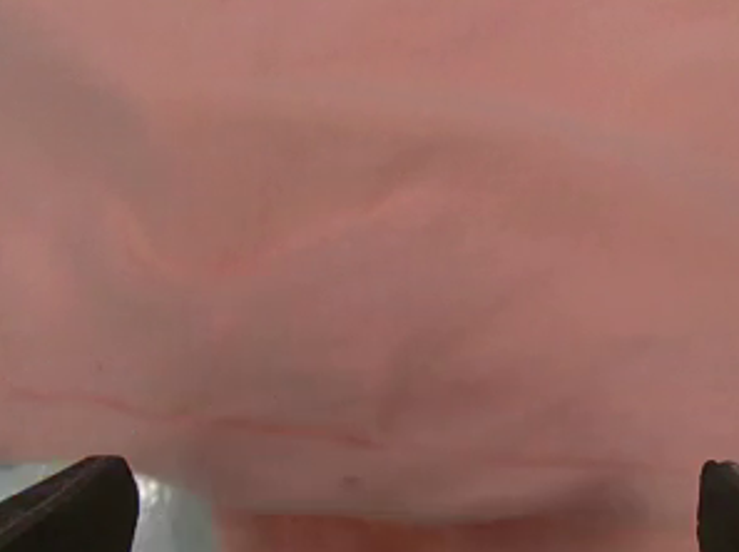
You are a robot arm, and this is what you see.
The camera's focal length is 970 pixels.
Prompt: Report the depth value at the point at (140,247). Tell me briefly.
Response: Maybe 213 millimetres.

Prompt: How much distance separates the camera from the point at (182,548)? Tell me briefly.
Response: 220 millimetres, roughly.

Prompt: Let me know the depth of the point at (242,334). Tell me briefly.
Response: Maybe 213 millimetres.

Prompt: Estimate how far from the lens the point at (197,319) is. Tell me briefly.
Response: 214 millimetres from the camera.

